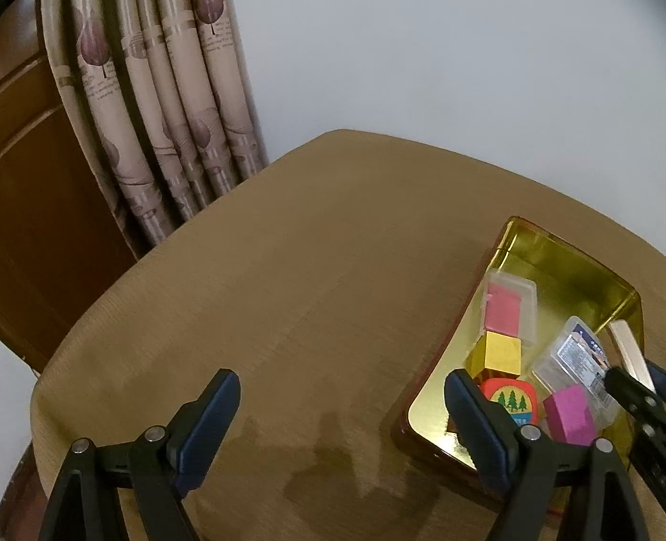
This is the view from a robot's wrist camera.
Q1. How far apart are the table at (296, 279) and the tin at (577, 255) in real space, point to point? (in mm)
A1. 292 mm.

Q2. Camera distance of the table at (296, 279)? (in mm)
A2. 287 mm.

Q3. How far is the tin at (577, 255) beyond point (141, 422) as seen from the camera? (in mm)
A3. 39 mm.

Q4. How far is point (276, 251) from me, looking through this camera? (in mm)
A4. 318 mm.

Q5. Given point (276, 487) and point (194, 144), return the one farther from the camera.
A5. Point (194, 144).

